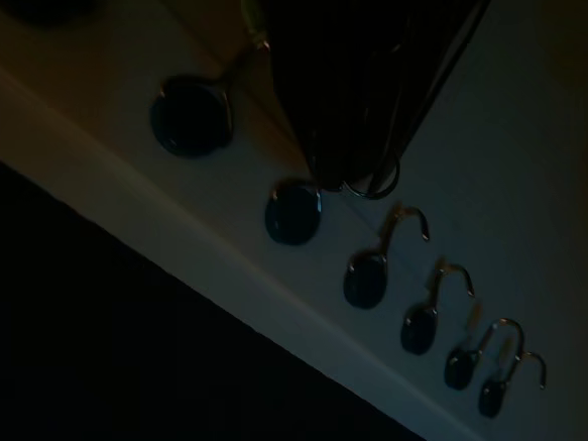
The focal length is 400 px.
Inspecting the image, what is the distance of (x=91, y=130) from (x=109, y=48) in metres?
0.020

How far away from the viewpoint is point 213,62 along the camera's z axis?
0.365 ft

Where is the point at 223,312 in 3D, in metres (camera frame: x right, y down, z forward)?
(-0.021, 0.028, 0.122)

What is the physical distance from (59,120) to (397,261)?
12.4 cm

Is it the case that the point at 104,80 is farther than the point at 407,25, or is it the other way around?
the point at 104,80

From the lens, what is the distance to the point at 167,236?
110 mm

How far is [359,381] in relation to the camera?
0.154 metres

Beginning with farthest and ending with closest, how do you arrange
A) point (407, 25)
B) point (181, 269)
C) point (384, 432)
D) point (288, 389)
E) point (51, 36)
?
point (384, 432)
point (288, 389)
point (181, 269)
point (51, 36)
point (407, 25)

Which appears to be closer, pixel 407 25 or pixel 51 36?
pixel 407 25

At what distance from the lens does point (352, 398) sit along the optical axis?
0.153m

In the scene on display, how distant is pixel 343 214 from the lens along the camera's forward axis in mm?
143

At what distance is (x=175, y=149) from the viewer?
10.8 centimetres

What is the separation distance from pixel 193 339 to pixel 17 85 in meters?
0.077

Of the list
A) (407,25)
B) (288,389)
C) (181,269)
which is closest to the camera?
(407,25)

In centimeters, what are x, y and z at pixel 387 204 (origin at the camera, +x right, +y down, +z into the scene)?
(3.7, -0.6, 15.5)

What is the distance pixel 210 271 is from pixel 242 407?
0.047 m

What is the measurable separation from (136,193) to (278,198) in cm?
4.2

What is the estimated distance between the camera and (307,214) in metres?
0.133

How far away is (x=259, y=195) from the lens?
0.406ft

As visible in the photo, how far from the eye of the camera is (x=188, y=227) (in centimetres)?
11.3

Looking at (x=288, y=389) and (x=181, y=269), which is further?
(x=288, y=389)

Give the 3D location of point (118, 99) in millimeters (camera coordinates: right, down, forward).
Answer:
(-43, -30, 100)

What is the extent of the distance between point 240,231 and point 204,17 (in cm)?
6.0
